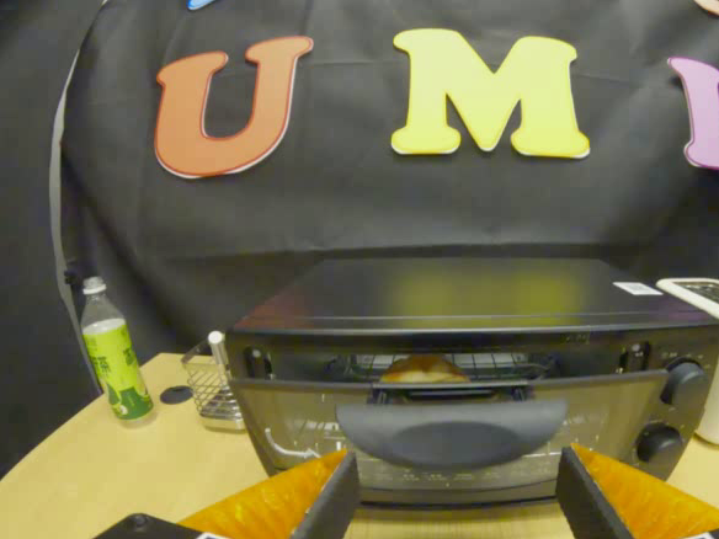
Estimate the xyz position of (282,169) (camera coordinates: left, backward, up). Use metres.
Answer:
(0.133, -0.644, 0.189)

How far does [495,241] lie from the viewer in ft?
1.980

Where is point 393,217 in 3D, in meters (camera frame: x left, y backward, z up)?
(-0.050, -0.625, 0.094)

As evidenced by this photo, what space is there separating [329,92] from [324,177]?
0.181 meters

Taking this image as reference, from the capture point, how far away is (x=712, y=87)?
53.3cm

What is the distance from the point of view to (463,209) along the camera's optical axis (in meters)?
0.612

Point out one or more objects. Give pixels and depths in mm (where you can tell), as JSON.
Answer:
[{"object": "green-labelled bottle", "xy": [117, 357], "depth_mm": 402}, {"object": "black toaster oven", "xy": [464, 302], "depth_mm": 252}, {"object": "small wire basket", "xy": [212, 388]}]

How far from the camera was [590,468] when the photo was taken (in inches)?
3.96

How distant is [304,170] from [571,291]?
1.621ft

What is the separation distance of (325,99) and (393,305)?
538 mm

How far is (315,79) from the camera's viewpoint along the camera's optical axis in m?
0.643

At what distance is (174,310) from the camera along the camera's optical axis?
68.2 cm

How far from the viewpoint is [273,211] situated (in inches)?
25.45

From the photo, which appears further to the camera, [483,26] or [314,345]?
[483,26]

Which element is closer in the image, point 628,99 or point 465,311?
point 465,311

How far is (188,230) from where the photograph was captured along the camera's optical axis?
66.1 cm

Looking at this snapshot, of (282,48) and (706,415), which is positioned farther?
(282,48)

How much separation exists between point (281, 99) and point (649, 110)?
0.676 m
